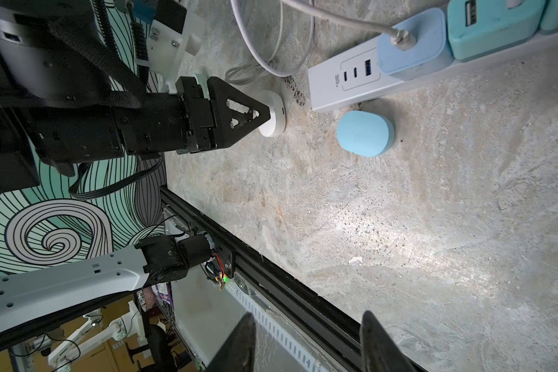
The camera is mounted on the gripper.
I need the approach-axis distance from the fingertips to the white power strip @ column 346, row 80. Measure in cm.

18.8 cm ahead.

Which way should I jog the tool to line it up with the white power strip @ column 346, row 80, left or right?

right

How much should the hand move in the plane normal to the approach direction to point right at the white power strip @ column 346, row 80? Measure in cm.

Shift 4.3 cm to the right and 8.5 cm up.

